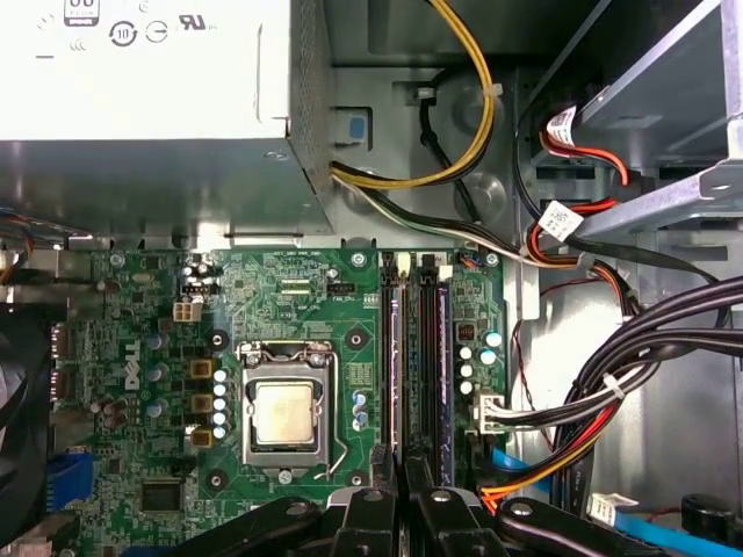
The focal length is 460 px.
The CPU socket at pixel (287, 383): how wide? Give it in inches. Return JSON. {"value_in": 1.8}
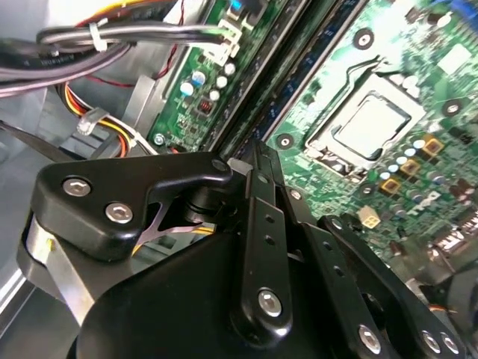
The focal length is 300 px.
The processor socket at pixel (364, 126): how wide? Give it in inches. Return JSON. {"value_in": 2.6}
